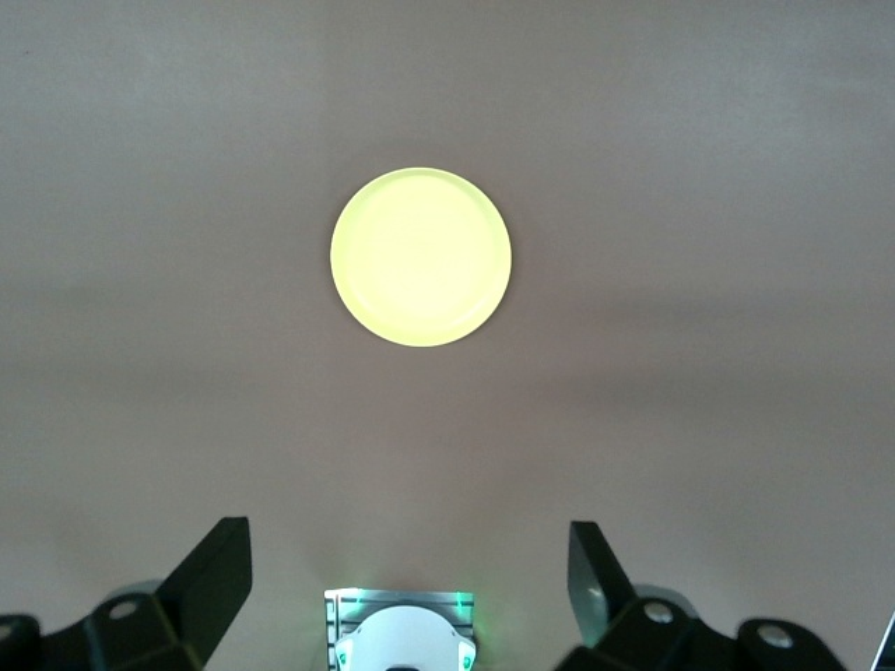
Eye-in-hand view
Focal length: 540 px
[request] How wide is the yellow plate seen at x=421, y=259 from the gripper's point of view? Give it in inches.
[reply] about 7 in
